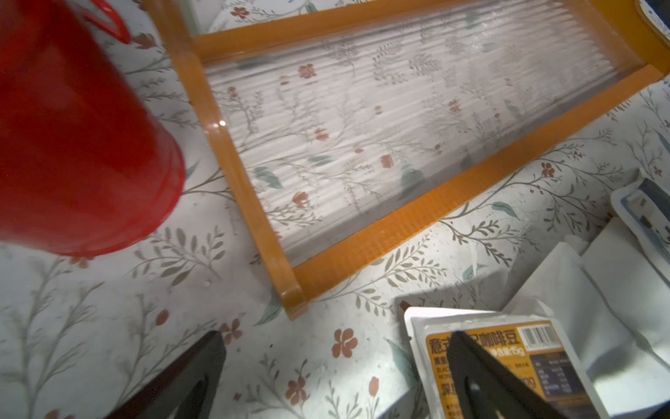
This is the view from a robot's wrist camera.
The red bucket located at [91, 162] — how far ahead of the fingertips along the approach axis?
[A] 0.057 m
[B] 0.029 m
[B]
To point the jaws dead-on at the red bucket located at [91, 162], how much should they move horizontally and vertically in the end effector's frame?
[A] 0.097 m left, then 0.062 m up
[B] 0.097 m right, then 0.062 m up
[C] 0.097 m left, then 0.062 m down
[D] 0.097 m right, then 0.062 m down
[A]
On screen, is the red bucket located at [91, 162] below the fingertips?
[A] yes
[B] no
[B]
